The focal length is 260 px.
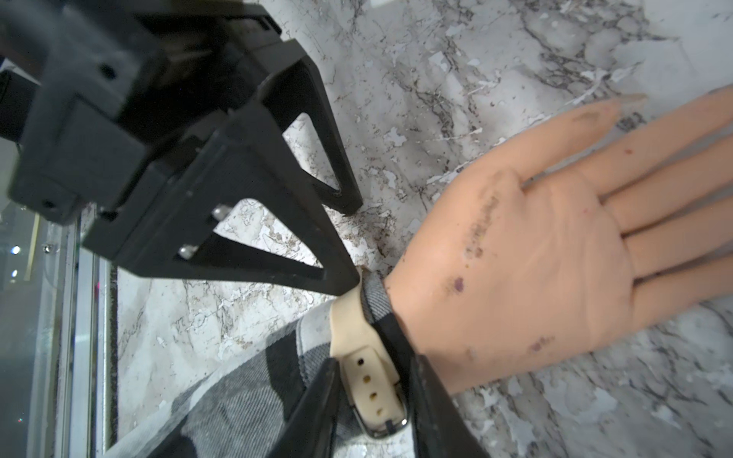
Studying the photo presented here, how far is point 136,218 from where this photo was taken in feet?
0.222

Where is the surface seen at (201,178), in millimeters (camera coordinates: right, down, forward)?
(-42, -11, 64)

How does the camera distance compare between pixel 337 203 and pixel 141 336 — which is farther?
pixel 141 336

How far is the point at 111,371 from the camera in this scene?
0.691 feet

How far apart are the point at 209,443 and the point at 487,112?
20.7 centimetres

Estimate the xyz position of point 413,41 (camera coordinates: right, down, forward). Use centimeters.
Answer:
(3.3, -12.8, 18.9)

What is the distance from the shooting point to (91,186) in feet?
0.201

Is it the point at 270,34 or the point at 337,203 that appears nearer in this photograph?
the point at 270,34

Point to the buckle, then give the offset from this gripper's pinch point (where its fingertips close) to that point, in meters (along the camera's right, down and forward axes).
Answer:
[390,426], offset (0.007, 0.015, -0.004)

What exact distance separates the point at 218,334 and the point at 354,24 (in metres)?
0.249

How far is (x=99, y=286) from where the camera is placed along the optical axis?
23.6 centimetres

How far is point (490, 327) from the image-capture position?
97 mm

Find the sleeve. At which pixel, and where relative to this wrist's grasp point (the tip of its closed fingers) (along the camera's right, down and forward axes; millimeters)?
(238, 396), offset (-52, 12, 7)

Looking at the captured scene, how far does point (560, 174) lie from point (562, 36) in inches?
4.21

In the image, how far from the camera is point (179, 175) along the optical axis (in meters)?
0.064

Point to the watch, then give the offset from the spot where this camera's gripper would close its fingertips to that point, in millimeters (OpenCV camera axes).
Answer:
[365,381], offset (-1, 1, -2)

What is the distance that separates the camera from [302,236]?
0.283 feet

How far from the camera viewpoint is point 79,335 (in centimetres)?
22.7

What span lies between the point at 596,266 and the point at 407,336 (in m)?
0.077

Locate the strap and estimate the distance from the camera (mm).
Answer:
(348, 317), 99 mm

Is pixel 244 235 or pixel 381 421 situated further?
pixel 244 235
